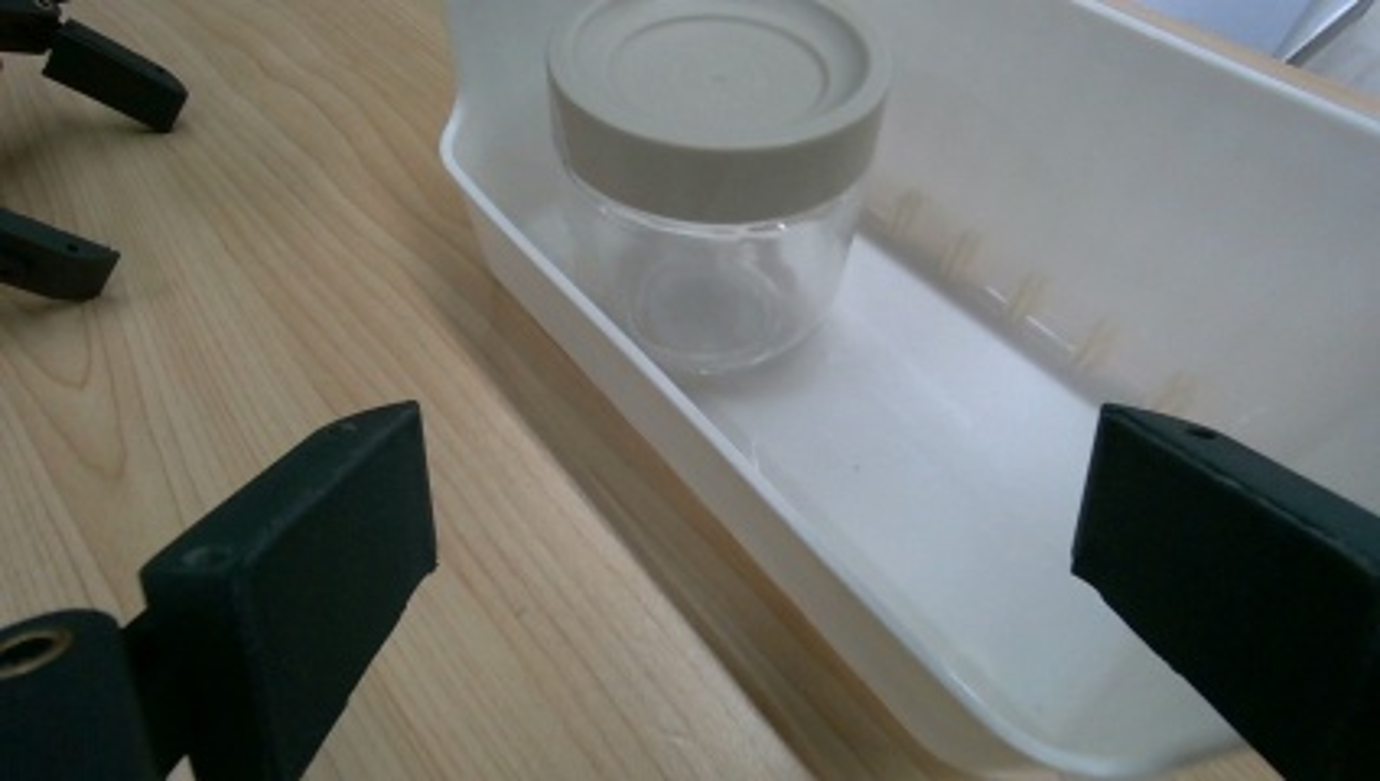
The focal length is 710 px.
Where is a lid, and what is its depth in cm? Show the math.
Location: (720, 92)
Opposite edges: (554, 110), (880, 110)
Span in the image = 880 - 554 = 326 px
Actual span ≈ 6.9 cm
Distance = focal length × actual span / span in the image = 710 × 6.9 / 326 = 15.0 cm
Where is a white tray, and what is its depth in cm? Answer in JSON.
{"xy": [1117, 248], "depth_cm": 19.8}
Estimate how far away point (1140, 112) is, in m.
0.180
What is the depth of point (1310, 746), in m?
0.066
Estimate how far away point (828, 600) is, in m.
0.145
